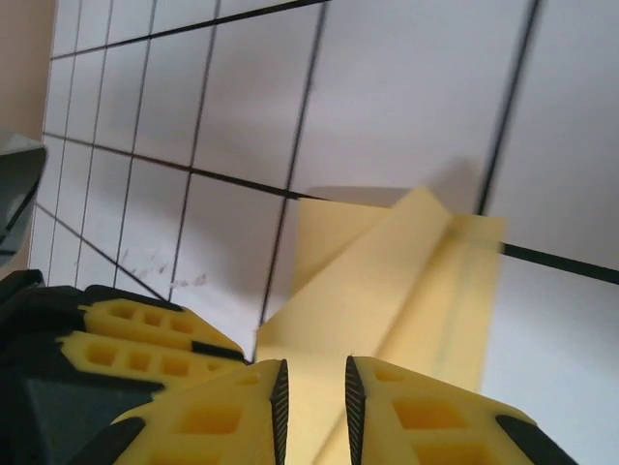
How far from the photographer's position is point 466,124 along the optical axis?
0.14 metres

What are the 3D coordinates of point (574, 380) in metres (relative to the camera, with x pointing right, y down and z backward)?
(0.082, 0.044, -0.117)

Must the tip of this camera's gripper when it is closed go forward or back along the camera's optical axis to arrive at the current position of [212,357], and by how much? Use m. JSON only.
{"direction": "forward", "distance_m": 0.047}

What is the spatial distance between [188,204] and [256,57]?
109mm

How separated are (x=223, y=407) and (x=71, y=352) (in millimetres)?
76

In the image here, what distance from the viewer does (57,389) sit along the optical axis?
105 millimetres

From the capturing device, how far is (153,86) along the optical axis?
311 mm

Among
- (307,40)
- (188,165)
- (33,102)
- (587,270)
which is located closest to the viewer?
(587,270)

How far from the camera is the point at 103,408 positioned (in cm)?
10.9

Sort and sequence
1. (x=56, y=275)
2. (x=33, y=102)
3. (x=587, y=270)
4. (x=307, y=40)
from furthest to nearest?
1. (x=33, y=102)
2. (x=56, y=275)
3. (x=307, y=40)
4. (x=587, y=270)

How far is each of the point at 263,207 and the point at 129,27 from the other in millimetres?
260

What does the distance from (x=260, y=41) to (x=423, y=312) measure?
17.7 centimetres

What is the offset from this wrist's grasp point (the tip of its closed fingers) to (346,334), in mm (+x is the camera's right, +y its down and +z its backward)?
(14, 8, -71)

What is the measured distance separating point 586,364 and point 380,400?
0.09 meters

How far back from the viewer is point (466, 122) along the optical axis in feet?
0.47

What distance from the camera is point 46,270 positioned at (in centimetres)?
49.6

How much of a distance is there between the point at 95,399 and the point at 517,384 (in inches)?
5.23

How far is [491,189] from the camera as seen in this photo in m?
0.14

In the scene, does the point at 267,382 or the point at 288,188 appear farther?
the point at 288,188

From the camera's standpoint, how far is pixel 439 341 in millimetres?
146

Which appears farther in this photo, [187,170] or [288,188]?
[187,170]

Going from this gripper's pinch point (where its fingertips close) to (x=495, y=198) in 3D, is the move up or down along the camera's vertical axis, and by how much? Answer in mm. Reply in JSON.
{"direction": "up", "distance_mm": 48}

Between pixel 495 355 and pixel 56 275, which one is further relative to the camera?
pixel 56 275

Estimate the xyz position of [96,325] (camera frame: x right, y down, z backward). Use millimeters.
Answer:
(-77, 32, -137)

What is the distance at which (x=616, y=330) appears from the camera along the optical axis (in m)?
0.11

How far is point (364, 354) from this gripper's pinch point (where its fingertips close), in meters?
0.07

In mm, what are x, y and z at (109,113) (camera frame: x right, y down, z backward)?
(-196, -120, -372)
